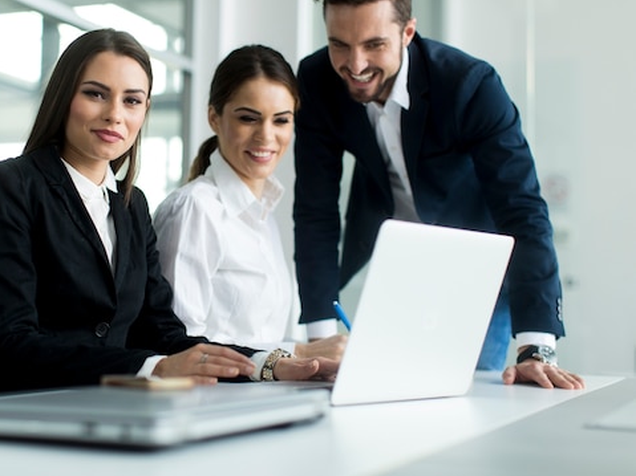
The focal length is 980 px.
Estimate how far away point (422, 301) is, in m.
1.165
